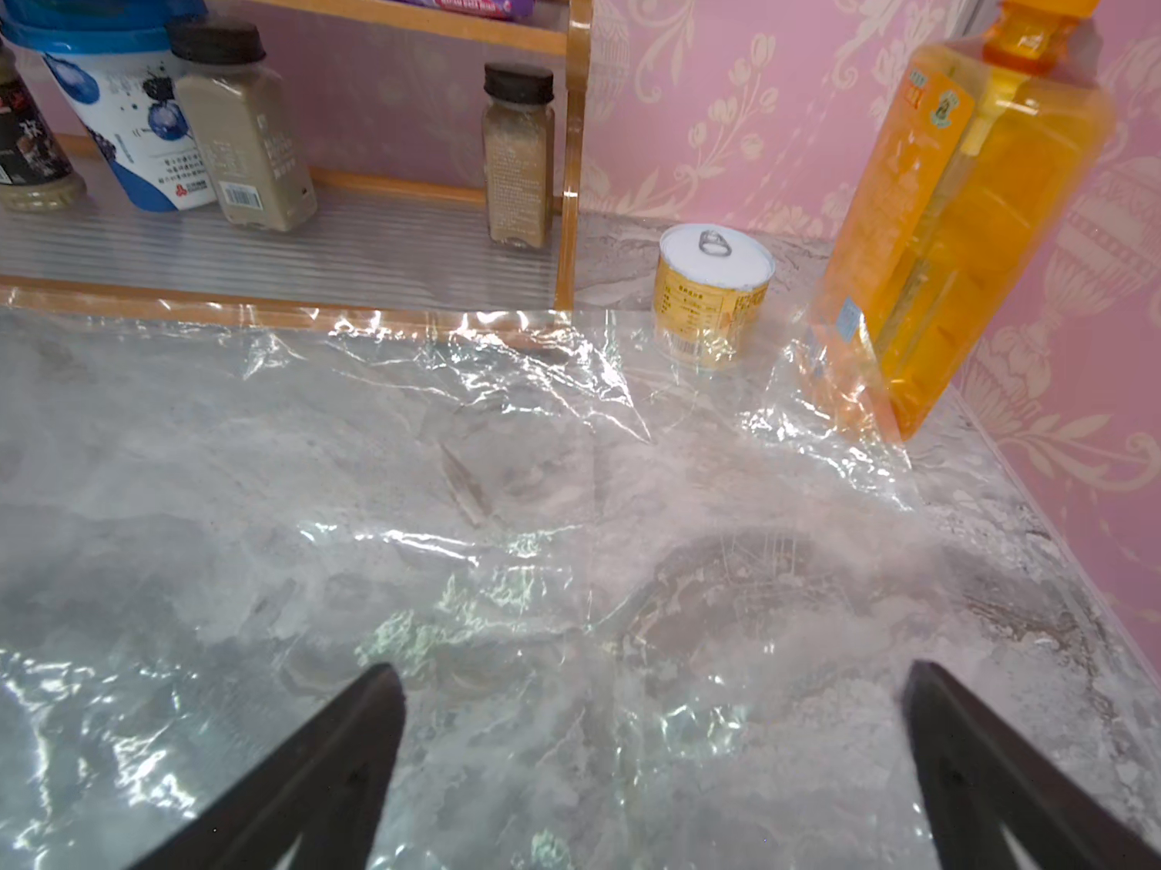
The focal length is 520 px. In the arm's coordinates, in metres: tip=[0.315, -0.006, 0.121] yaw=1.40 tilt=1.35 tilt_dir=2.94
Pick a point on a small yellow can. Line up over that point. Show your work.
Small yellow can: pixel (714, 299)
Spot straight below the gripper: (598, 857)
Gap right in the image ≈ 0.047 m
Gap up in the image ≈ 0.241 m
Image right, in the arm's axes = (cos(yaw), sin(yaw)) = (cos(1.40), sin(1.40)) = (0.170, 0.985)
Image up, in the arm's axes = (-sin(yaw), cos(yaw)) = (-0.985, 0.170)
Move = gap right × image right + gap up × image up = 0.047 × (0.170, 0.985) + 0.241 × (-0.985, 0.170) = (-0.229, 0.087) m
Goal = tip + move = (0.315, -0.006) + (-0.229, 0.087) = (0.086, 0.081) m
Length of the move = √((-0.229)² + 0.087²) = 0.245 m
Lined up to begin with (within 0.02 m)? 0.245 ≥ 0.02, so no
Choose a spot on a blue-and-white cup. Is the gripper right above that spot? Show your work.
Blue-and-white cup: pixel (121, 118)
Spot straight below the gripper: (598, 857)
Gap right in the image ≈ -0.306 m
Gap up in the image ≈ 0.282 m
Image right, in the arm's axes = (cos(yaw), sin(yaw)) = (cos(1.40), sin(1.40)) = (0.170, 0.985)
Image up, in the arm's axes = (-sin(yaw), cos(yaw)) = (-0.985, 0.170)
Move = gap right × image right + gap up × image up = -0.306 × (0.170, 0.985) + 0.282 × (-0.985, 0.170) = (-0.330, -0.253) m
Goal = tip + move = (0.315, -0.006) + (-0.330, -0.253) = (-0.015, -0.259) m
Length of the move = √((-0.330)² + (-0.253)²) = 0.416 m
Lined up (within 0.02 m)? 0.416 ≥ 0.02, so no
